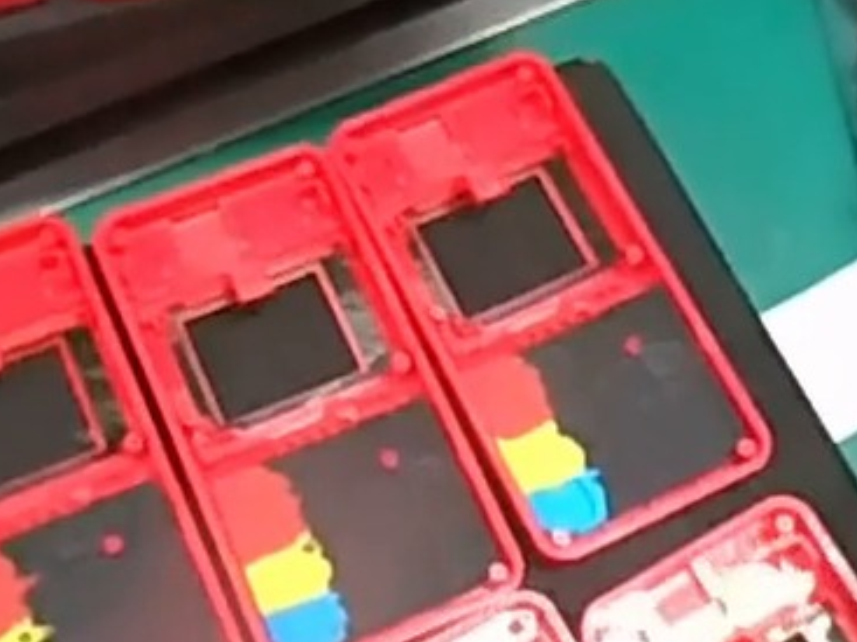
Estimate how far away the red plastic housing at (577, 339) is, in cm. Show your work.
Opposite edges: (439, 81), (671, 517)
Physical span ≈ 12.0 cm
Span in pixels = sqrt((671 - 439)^2 + (517 - 81)^2) = 494 px
Focal length ≈ 1670 px
Distance from the camera = focal length * physical span / span in pixels = 1670 * 12.0 / 494 = 40.6 cm
